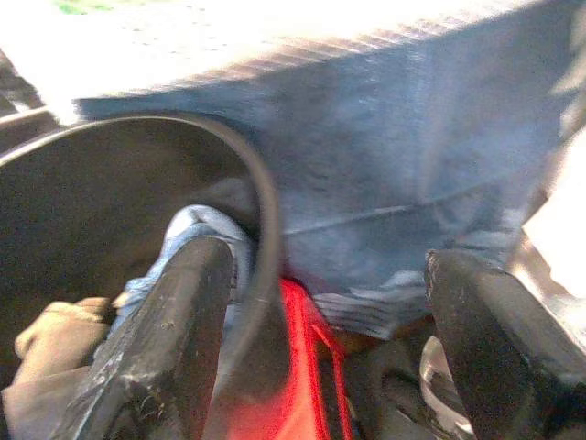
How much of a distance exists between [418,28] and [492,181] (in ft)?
0.83

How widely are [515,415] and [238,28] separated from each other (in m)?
0.26

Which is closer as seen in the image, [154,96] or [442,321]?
[442,321]

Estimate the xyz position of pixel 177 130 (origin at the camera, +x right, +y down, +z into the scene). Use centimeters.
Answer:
(-9.6, -7.4, 29.9)

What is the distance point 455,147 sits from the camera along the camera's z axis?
1.330 ft

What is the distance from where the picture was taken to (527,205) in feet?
1.77

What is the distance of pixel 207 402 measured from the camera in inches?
2.98

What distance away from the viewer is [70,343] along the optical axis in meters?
0.34

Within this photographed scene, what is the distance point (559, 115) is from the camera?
0.43 metres

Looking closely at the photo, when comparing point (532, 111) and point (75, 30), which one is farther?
point (532, 111)

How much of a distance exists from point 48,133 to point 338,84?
9.81 inches

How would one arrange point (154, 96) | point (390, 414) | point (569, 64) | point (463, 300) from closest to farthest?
1. point (463, 300)
2. point (154, 96)
3. point (569, 64)
4. point (390, 414)

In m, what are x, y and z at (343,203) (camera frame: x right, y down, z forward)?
(0.057, -0.022, 0.436)

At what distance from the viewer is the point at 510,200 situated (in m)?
0.51

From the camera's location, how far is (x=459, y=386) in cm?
8.5

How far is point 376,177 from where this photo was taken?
414mm

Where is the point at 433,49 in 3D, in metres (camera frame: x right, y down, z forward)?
(0.118, -0.147, 0.311)

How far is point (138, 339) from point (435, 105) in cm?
36.7

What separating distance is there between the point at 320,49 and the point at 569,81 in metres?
0.31

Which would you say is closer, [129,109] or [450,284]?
[450,284]

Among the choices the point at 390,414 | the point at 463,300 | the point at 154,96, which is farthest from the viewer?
the point at 390,414

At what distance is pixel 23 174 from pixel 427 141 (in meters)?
0.39

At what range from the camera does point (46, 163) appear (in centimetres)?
31.8
